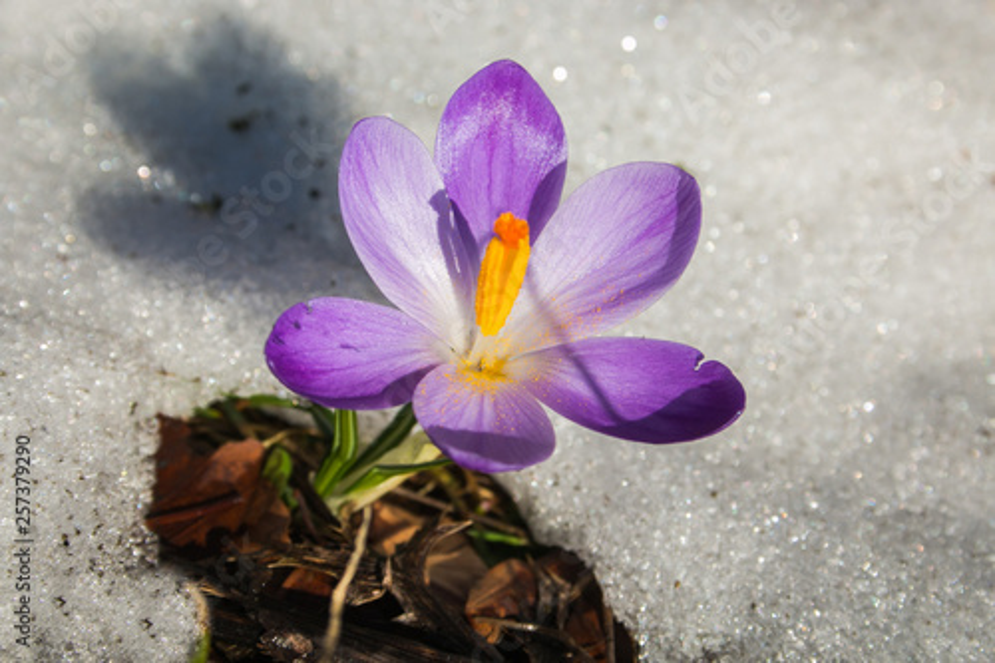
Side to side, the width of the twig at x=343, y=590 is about 2 millimetres.
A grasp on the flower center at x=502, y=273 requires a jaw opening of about 7 millimetres.
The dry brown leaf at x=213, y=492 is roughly 21 millimetres across.
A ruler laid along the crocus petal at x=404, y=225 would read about 36 millimetres.
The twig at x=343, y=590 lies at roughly 208 millimetres from the camera.
